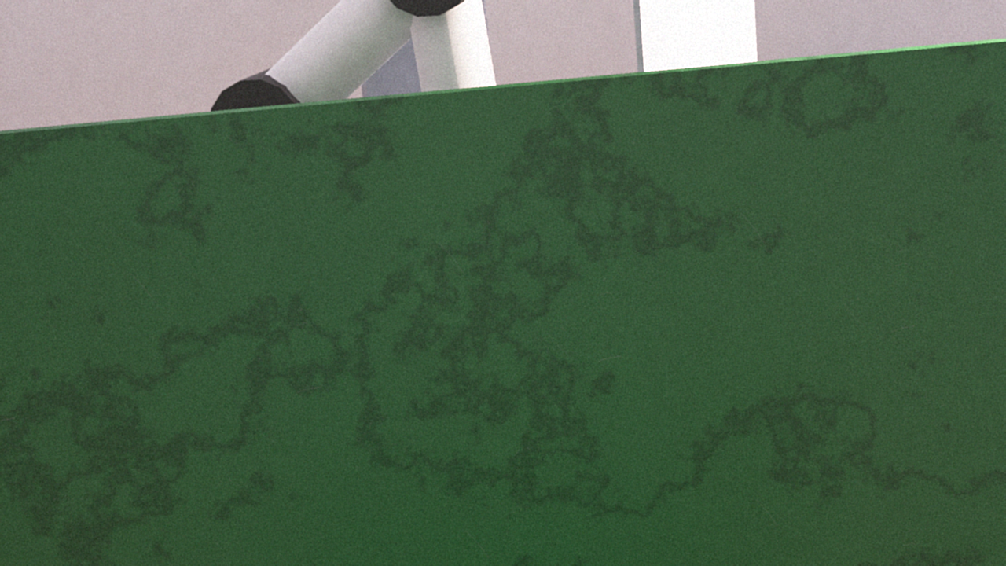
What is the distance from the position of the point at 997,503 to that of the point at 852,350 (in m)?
0.190

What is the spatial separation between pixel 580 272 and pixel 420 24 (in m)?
0.403

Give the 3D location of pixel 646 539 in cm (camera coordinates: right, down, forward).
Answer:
(12.0, 21.5, 144.5)

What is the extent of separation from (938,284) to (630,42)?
12.950 feet

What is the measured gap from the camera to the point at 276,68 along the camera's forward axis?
1733 millimetres

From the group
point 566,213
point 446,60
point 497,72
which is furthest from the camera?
point 497,72

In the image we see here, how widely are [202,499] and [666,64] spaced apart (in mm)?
647

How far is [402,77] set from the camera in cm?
194.6

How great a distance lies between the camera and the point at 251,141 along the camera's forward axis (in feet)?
4.407

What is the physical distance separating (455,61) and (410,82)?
289 mm

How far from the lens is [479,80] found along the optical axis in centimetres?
168.8

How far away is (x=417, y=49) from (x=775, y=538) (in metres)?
0.593

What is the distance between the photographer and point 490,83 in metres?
1.701

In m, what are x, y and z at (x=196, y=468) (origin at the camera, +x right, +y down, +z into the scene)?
(-0.248, 0.150, 1.399)

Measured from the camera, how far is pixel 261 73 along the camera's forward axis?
5.771 ft

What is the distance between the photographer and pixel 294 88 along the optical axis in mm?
1716

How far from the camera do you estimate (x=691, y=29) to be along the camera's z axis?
68.98 inches

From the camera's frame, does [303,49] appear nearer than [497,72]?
Yes

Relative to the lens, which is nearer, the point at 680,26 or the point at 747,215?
the point at 747,215

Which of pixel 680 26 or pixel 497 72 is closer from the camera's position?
pixel 680 26

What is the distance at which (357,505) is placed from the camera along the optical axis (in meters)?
1.417

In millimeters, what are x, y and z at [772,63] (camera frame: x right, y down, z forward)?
(213, -173, 1363)

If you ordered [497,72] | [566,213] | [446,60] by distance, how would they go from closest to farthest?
[566,213] → [446,60] → [497,72]
